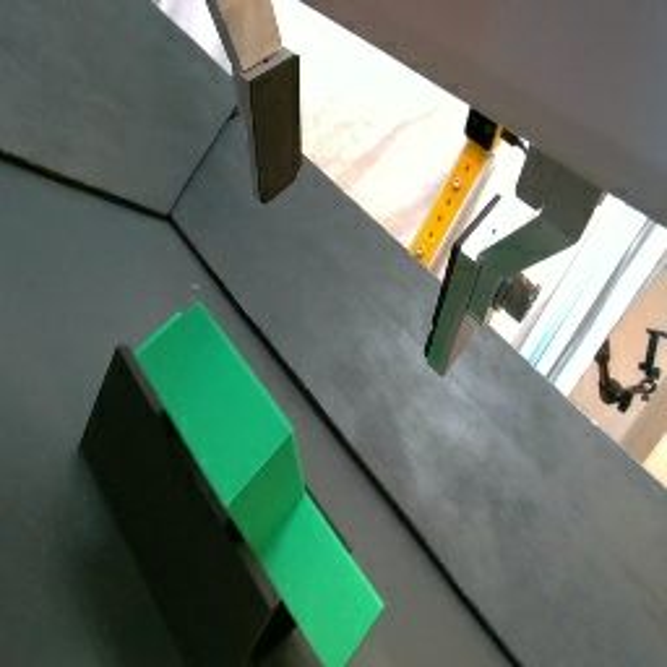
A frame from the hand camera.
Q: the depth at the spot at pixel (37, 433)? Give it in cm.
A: 19.9 centimeters
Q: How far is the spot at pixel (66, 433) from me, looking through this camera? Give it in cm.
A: 20.9 centimeters
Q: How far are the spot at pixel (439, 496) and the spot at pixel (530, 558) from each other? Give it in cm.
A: 8.4 centimeters
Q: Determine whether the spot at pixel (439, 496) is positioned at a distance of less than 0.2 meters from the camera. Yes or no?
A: no
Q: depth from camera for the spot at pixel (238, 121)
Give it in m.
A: 0.621 meters
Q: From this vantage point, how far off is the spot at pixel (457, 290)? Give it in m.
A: 0.108 meters
